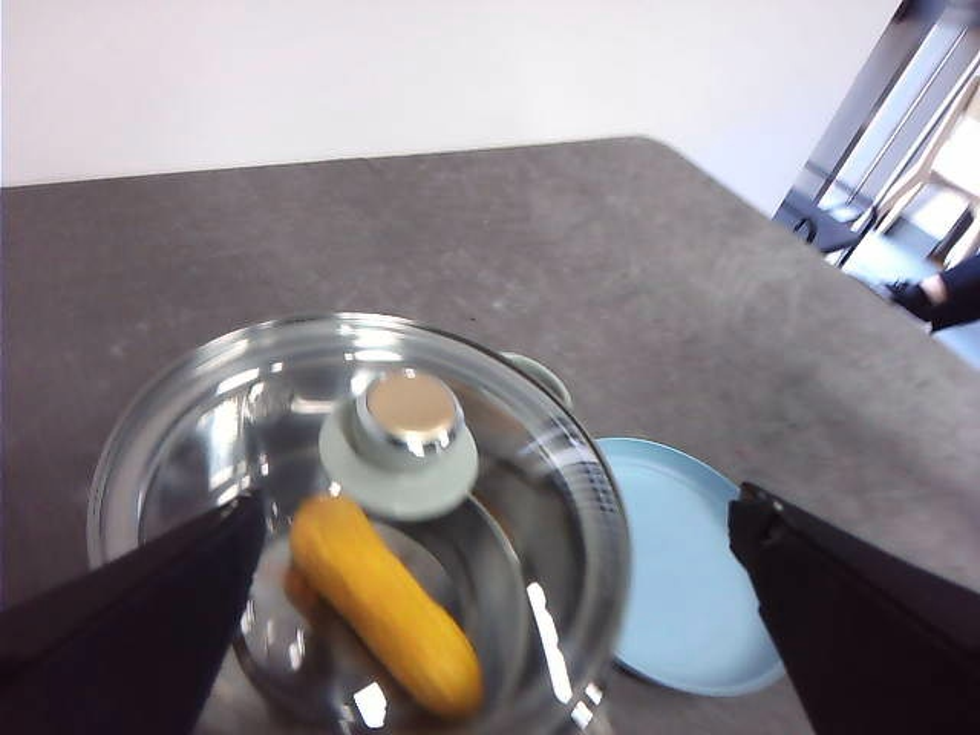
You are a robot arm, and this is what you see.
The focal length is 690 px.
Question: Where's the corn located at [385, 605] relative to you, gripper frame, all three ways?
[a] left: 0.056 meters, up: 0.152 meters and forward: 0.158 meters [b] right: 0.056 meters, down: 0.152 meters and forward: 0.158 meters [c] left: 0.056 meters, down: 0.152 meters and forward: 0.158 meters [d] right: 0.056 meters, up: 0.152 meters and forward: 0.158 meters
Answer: [c]

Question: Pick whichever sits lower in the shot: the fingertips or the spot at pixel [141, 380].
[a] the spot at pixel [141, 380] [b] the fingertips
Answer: [b]

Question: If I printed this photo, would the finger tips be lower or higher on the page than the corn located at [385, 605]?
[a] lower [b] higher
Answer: [b]

